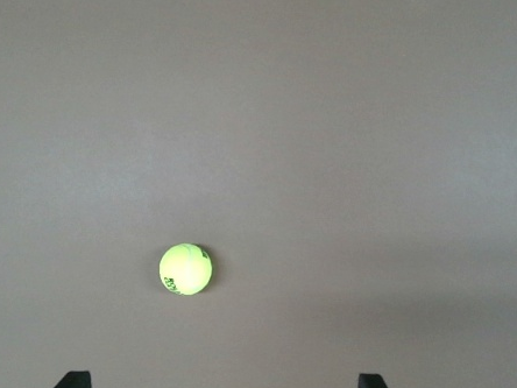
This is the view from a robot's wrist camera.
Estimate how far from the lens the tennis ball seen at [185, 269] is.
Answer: It's about 578mm away.
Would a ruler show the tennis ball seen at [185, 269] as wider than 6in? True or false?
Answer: false
